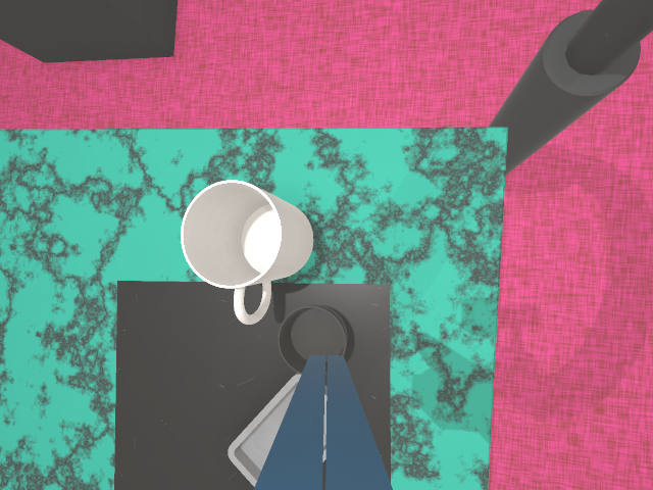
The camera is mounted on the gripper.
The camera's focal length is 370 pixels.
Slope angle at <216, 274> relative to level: 90°
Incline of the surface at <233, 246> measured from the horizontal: 89°
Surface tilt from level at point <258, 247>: 0°
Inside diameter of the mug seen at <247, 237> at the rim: 94 mm
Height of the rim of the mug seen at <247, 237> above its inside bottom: 125 mm
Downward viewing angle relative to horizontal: 78°
